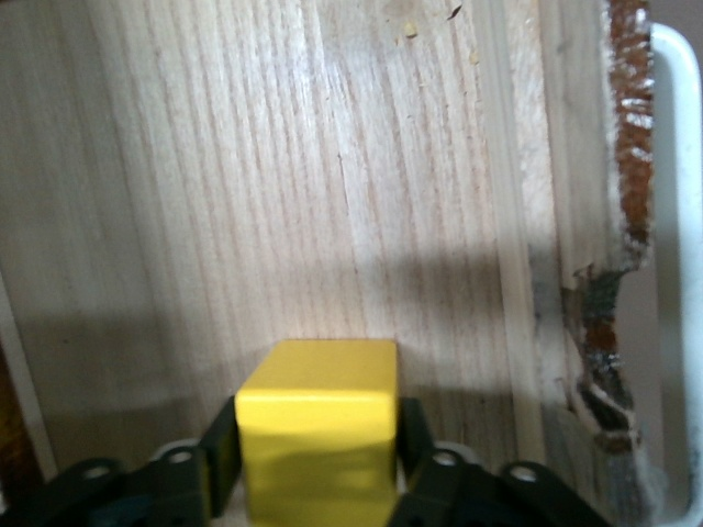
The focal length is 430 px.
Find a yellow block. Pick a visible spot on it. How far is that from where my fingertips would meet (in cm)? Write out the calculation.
Where the fingertips would meet: at (326, 419), depth ~ 16.4 cm
Yellow block: at (319, 405), depth ~ 12.8 cm
Forward = object depth - fingertip depth = 12.8 - 16.4 = -3.6 cm
Right of the fingertips ~ 0.0 cm
Down from the fingertips ~ -1.7 cm
Total distance = sqrt(forward**2 + right**2 + down**2) = sqrt((-3.6)**2 + 0.0**2 + (-1.7)**2) = 4.0 cm
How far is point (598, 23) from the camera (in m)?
0.09
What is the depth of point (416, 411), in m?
0.14
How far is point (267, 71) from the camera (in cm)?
16.3
